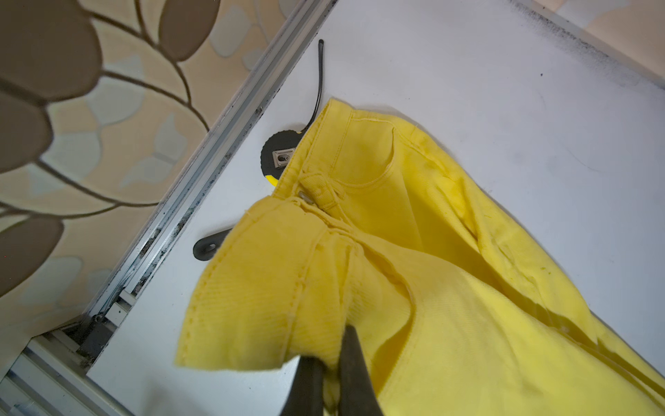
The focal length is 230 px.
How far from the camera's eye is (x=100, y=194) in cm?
25.7

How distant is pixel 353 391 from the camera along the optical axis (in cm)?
6.3

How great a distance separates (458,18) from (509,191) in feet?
0.775

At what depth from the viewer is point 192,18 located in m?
0.240

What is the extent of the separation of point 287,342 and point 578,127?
0.436 metres

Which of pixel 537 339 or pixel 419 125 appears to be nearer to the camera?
pixel 537 339

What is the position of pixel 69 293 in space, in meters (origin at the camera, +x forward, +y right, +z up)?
(0.291, -0.329, -0.103)

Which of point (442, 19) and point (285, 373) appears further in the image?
point (442, 19)

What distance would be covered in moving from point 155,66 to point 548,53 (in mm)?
488

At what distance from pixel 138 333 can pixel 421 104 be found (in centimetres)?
45.1

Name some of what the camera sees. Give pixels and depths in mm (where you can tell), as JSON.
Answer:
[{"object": "yellow trousers", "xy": [413, 251]}, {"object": "strap", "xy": [321, 76], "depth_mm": 311}, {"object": "table", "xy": [468, 72], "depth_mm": 317}]

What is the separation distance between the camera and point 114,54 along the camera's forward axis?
0.199m

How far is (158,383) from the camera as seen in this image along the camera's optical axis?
0.913 feet

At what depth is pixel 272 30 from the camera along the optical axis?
356 millimetres

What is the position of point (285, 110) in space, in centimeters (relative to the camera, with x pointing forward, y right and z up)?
(31.2, -6.1, 12.0)

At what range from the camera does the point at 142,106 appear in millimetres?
245

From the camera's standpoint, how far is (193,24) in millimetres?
246

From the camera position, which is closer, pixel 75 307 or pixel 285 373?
pixel 285 373
